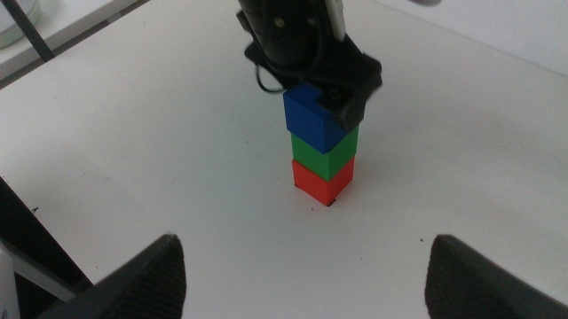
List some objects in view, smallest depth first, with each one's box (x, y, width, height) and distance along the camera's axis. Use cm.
1. green cube: [291, 127, 68, 55], 40.1 cm
2. red cube: [292, 157, 62, 49], 44.2 cm

